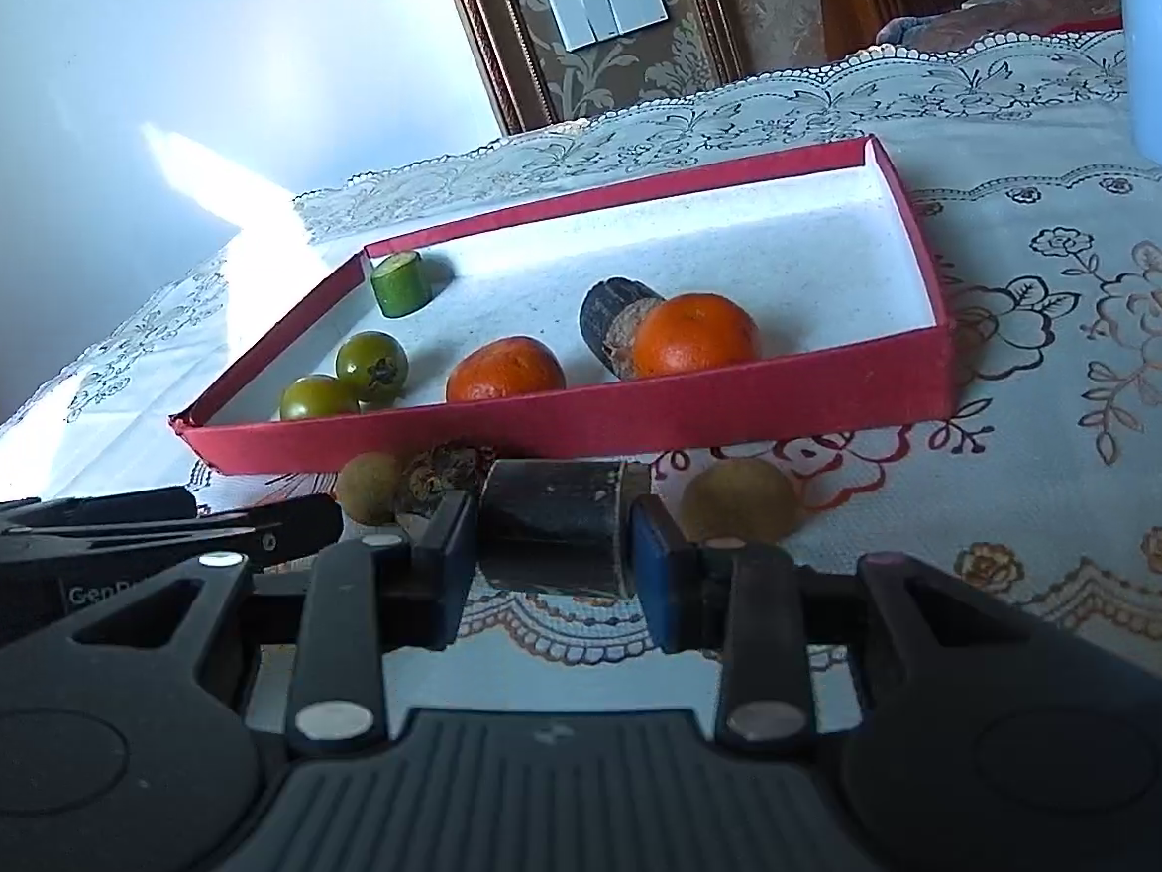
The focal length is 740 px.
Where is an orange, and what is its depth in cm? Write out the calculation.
Location: (696, 330)
Edges: (633, 342), (754, 321)
Size in the image = sqrt((754 - 633)**2 + (342 - 321)**2) = 123 px
Real size ~ 4.1 cm
Distance from the camera = focal length * real size / size in the image = 740 * 4.1 / 123 = 24.7 cm
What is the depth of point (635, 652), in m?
0.174
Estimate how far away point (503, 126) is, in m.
0.990
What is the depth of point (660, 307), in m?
0.251
